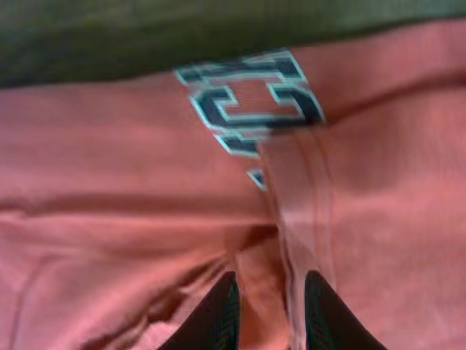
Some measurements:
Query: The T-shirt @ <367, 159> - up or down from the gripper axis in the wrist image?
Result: The gripper should go up.
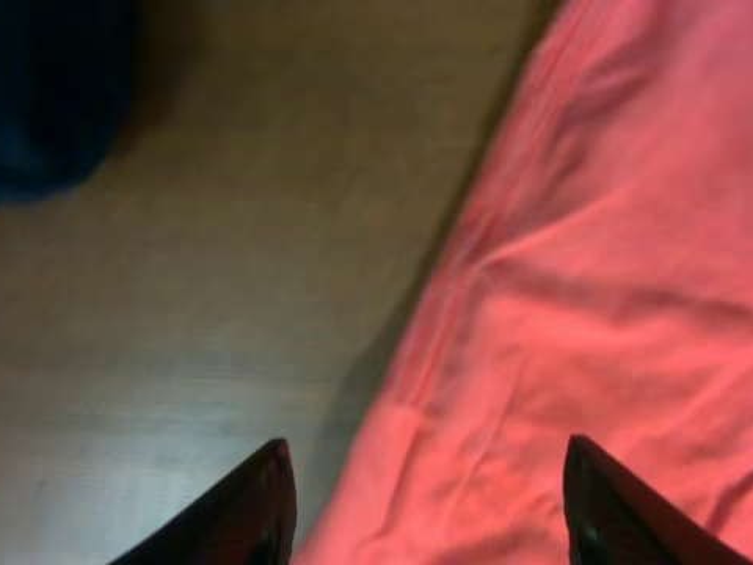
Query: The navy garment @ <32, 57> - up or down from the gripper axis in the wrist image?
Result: The gripper should go up.
